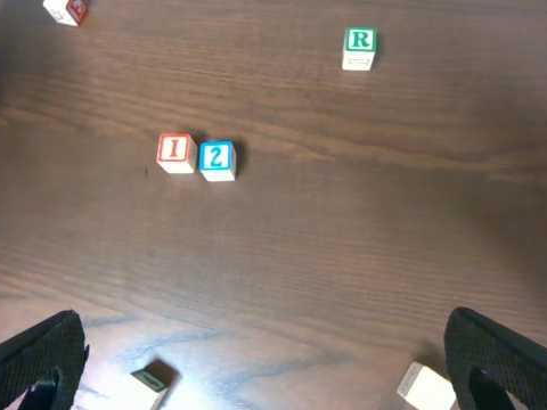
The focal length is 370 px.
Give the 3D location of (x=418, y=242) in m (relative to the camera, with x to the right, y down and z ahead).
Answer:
(0.133, 0.034, 0.346)

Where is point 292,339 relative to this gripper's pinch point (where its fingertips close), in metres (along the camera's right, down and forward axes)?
(0.020, 0.086, 0.235)

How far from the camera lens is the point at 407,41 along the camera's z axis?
405mm

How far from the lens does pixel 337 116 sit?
386mm

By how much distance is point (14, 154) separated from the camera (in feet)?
1.317

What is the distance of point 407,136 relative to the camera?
0.375 metres

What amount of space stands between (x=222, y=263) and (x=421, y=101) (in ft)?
0.850

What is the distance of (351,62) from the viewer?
0.387 m

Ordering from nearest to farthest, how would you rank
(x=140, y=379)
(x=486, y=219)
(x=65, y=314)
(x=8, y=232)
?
(x=65, y=314)
(x=140, y=379)
(x=486, y=219)
(x=8, y=232)

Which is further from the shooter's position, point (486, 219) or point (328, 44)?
point (328, 44)

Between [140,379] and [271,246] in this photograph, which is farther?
[271,246]

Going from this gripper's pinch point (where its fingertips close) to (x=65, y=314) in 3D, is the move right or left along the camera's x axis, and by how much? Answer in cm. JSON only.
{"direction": "left", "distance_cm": 4.7}

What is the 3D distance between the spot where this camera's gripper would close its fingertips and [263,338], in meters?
0.252

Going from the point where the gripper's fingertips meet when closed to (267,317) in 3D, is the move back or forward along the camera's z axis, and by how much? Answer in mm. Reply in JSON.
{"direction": "forward", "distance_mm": 241}

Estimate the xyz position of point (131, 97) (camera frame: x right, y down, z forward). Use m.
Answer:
(-0.161, -0.122, 0.410)

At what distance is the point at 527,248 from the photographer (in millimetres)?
337

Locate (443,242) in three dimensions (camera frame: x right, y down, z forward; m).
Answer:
(0.156, 0.034, 0.344)

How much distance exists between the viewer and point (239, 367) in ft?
1.070

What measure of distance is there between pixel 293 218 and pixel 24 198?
0.289m

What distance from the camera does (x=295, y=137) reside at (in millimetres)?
383

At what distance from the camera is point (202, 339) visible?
0.335 meters

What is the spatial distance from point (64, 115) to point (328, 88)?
0.299 metres

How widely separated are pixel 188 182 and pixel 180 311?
0.127 m

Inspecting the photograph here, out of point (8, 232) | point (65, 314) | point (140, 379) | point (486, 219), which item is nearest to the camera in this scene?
point (65, 314)

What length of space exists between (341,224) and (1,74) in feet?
1.447

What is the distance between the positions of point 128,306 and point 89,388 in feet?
0.258

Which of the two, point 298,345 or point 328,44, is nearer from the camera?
point 298,345
